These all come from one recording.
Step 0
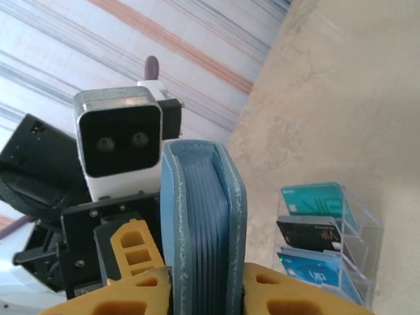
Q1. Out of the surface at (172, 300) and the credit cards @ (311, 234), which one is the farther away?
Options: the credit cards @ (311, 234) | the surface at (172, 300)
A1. the credit cards @ (311, 234)

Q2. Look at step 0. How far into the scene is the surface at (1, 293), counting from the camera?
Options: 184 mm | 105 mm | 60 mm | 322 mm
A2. 322 mm

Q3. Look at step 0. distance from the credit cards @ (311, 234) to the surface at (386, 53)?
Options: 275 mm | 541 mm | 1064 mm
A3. 275 mm

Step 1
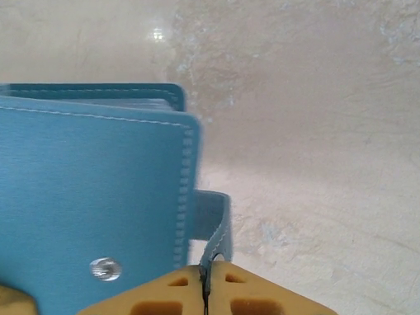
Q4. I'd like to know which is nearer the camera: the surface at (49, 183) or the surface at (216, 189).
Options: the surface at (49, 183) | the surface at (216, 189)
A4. the surface at (49, 183)

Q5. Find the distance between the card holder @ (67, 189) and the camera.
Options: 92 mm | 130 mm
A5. 92 mm

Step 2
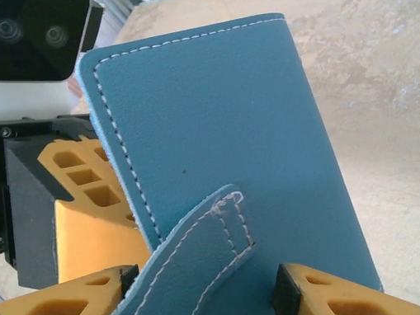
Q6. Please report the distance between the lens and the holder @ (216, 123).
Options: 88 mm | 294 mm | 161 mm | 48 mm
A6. 88 mm

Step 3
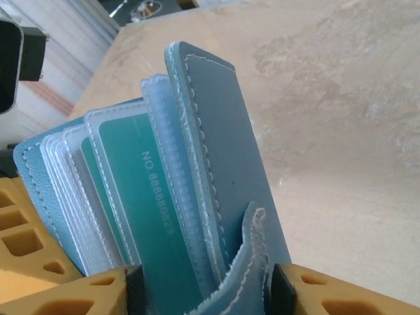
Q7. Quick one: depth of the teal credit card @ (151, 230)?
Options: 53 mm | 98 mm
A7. 98 mm

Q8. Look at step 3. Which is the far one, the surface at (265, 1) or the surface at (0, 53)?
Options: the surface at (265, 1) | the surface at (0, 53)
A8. the surface at (265, 1)

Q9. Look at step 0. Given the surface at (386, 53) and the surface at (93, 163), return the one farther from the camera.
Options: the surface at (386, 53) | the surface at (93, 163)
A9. the surface at (386, 53)

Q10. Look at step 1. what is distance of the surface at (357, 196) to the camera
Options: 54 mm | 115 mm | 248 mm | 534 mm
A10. 248 mm

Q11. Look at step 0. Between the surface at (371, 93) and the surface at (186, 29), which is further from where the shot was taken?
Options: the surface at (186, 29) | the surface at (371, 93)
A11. the surface at (186, 29)

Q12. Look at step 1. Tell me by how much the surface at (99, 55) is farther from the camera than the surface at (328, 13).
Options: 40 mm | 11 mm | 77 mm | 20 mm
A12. 77 mm

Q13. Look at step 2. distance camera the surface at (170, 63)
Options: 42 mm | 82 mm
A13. 82 mm

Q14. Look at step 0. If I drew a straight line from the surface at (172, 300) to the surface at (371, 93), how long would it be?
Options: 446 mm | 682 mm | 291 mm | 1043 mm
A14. 446 mm

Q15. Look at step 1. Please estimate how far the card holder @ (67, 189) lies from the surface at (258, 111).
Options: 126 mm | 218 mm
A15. 218 mm

